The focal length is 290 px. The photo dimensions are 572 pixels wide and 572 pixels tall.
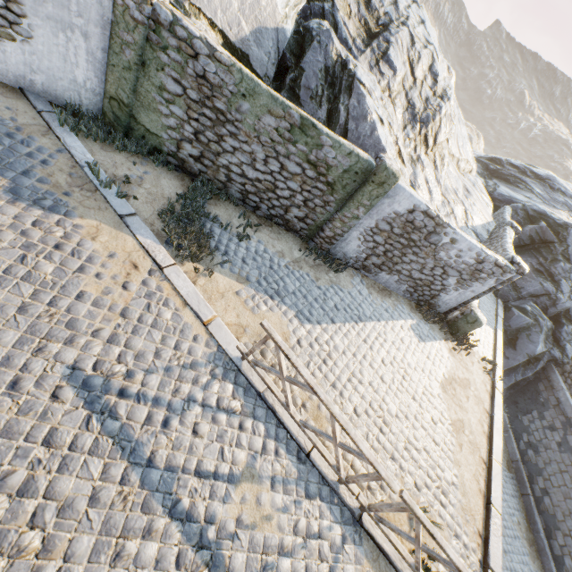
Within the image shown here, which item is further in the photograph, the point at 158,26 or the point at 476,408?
the point at 476,408

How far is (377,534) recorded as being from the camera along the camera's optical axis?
17.0ft

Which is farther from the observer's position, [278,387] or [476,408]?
[476,408]

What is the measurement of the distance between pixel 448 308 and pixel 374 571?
865 cm

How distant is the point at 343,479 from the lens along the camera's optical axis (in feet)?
17.0

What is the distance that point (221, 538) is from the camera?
4012mm

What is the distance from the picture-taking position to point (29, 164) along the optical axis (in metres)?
5.54

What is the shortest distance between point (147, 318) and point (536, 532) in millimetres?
17967

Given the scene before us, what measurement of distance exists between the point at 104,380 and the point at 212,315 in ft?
6.99

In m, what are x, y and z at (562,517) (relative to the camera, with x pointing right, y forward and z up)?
(11.68, 12.08, -9.76)

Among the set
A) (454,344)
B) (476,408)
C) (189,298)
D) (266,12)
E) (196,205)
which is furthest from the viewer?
(454,344)

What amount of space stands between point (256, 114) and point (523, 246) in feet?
60.7

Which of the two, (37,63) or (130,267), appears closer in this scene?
(130,267)

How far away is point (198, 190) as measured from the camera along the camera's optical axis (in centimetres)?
743

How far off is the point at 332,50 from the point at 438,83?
9.24 meters

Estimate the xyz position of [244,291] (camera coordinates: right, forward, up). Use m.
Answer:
(-0.97, 6.68, -0.14)

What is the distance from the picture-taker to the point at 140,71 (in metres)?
6.19

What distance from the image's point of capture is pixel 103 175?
6.27 metres

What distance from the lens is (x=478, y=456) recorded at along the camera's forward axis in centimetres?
799

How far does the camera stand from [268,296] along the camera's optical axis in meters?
7.02

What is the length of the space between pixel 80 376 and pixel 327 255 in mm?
7257

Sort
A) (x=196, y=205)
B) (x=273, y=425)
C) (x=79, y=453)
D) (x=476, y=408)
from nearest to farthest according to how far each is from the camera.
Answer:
(x=79, y=453) < (x=273, y=425) < (x=196, y=205) < (x=476, y=408)

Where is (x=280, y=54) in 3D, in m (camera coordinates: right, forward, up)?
(-0.18, 8.74, 7.09)
